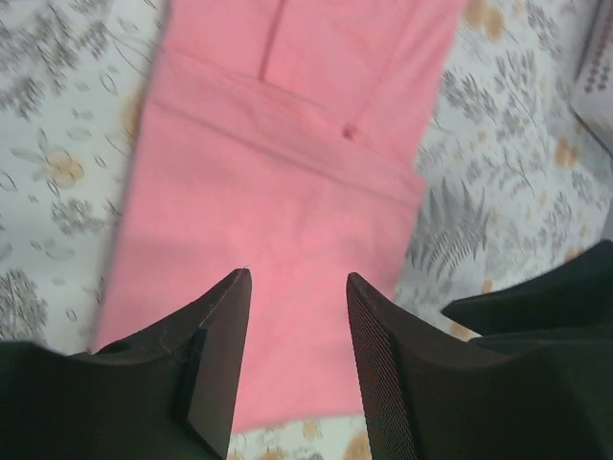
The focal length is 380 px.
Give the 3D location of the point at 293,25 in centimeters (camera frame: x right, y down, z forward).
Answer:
(-0.3, -12.5, 22.5)

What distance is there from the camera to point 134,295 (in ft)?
0.662

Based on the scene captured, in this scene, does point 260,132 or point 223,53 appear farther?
point 260,132

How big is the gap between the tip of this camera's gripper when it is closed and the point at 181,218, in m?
0.091

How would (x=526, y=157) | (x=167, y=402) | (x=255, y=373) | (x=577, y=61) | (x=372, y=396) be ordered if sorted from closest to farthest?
(x=167, y=402) < (x=372, y=396) < (x=255, y=373) < (x=526, y=157) < (x=577, y=61)

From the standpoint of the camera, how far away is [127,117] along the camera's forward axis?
18.3cm

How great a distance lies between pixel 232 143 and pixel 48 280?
0.117 m

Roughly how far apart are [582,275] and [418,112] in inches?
6.52

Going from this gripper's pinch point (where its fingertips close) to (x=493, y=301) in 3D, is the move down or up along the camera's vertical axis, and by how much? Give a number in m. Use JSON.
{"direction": "down", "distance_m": 0.026}

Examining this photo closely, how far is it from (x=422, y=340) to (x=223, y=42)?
0.189 meters

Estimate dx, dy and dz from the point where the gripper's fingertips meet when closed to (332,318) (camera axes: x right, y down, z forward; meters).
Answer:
(0.028, 0.048, 0.142)

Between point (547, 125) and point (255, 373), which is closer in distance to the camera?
point (255, 373)

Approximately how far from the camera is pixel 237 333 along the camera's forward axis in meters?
0.124

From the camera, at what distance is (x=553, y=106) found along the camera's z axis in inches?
17.32

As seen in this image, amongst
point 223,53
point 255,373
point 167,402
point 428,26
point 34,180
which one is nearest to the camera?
point 167,402

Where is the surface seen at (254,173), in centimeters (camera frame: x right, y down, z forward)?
(-2.7, -3.6, 22.9)

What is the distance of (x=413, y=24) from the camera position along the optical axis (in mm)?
282

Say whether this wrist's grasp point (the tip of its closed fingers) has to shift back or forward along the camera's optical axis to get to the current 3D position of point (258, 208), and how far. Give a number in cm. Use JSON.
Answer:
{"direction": "forward", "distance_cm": 8.6}

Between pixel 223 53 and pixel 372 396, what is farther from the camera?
pixel 223 53

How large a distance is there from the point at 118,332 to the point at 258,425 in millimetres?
128

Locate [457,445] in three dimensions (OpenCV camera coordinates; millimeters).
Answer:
(22, 30, 53)

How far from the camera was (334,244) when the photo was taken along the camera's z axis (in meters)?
0.277

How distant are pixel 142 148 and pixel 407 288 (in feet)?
0.828

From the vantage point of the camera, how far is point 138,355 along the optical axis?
0.218 ft

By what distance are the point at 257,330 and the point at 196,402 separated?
175mm

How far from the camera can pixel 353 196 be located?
281 mm

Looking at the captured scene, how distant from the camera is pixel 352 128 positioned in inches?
10.53
